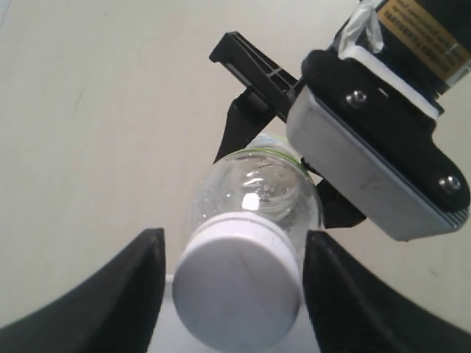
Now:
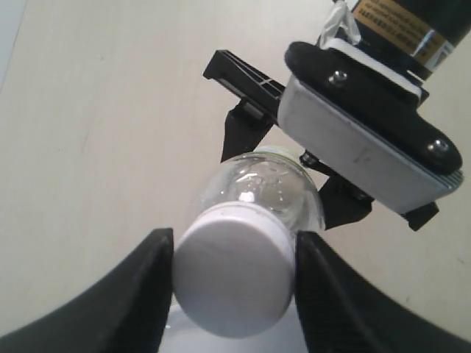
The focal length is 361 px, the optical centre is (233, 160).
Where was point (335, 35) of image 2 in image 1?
[357, 41]
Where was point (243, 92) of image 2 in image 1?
[250, 80]
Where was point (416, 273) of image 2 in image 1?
[395, 281]
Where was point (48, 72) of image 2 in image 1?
[48, 18]
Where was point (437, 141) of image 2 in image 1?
[449, 178]
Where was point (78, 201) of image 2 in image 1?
[66, 161]
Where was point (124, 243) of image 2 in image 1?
[109, 210]
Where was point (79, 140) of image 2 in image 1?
[74, 96]
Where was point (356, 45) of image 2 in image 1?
[377, 55]
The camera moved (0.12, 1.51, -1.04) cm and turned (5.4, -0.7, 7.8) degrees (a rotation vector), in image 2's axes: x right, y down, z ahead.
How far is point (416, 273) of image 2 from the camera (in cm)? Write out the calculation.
Same point in image 1: (395, 281)
Lens distortion: small
Without the rotation = (395, 281) rotated by (-5.4, 0.7, -7.8) degrees = (424, 296)
Shift in y = 296 - 273 = 23 px
Pixels from centre = 296 - 160 = 136 px
Depth = (focal length × move down - pixels from centre × move ahead) / shift = (361 × 1.51 - 136 × (-1.04)) / 23 = (545.11 - (-141.44)) / 23 = 686.55 / 23 = 29.8 cm
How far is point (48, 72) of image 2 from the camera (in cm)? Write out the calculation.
Same point in image 1: (48, 18)
Lens distortion: small
Without the rotation = (48, 18) rotated by (-5.4, 0.7, -7.8) degrees = (44, 81)
Shift in y = 81 - 72 = 9 px, too small to triangulate
Depth ≈ 47.2 cm
